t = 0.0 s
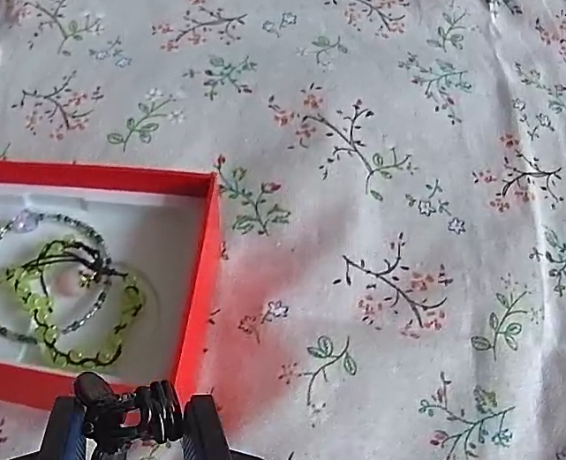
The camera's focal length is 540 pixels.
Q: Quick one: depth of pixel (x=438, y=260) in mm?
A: about 256 millimeters
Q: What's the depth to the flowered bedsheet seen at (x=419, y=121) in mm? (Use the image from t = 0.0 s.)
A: about 299 millimeters
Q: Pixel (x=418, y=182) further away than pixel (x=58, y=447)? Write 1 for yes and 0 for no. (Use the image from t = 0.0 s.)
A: 1
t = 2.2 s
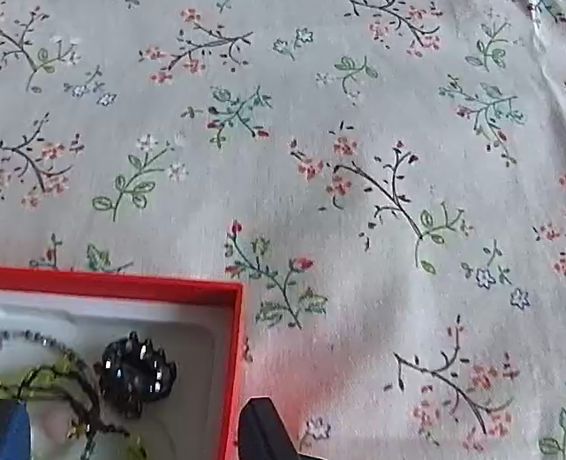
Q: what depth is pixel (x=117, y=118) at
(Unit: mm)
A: about 255 millimeters
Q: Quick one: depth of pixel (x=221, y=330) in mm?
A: about 164 millimeters
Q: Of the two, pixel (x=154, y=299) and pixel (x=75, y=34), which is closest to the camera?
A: pixel (x=154, y=299)
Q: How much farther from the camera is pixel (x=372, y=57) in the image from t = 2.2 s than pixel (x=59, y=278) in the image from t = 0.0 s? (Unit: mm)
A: 72 millimeters
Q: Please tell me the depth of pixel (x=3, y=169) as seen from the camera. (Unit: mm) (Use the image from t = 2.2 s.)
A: about 238 millimeters
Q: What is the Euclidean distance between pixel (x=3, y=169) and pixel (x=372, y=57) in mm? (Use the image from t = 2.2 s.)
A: about 197 millimeters
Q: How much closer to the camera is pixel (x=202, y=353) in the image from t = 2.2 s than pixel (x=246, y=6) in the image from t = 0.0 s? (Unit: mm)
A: 180 millimeters
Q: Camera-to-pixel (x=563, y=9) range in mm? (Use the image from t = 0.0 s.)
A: about 335 millimeters
